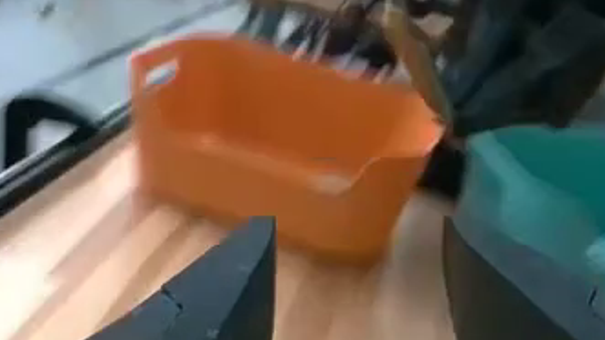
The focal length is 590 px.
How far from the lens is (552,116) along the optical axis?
0.273 meters

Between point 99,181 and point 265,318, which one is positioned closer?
point 265,318

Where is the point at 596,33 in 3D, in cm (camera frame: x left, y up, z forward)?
(-12.3, 5.7, 24.3)

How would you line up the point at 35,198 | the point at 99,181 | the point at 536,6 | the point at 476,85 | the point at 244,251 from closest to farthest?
the point at 244,251
the point at 476,85
the point at 536,6
the point at 35,198
the point at 99,181

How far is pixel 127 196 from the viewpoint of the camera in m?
0.546

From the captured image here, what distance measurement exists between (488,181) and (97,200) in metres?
0.340

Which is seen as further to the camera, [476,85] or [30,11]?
[30,11]

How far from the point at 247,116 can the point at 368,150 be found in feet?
0.458

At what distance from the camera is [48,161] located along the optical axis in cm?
54.0

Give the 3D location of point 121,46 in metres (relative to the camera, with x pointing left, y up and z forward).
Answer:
(1.123, 0.769, 3.658)

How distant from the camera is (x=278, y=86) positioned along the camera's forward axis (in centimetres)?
63.9

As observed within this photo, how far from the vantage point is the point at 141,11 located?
435.3cm

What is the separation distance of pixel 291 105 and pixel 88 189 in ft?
0.742

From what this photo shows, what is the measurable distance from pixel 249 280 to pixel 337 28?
67.19 inches

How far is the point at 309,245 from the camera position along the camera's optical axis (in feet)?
1.689

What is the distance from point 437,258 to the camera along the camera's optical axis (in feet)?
1.837

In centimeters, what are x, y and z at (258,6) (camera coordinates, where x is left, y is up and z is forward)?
(12.7, 47.8, 170.6)

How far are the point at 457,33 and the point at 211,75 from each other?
39.9 cm

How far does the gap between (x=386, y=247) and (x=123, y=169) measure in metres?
0.267

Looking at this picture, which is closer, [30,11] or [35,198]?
[35,198]

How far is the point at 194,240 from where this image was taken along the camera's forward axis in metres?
0.507

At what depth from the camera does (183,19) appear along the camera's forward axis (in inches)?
170.09

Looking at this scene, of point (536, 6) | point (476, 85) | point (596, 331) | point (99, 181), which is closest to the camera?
point (596, 331)
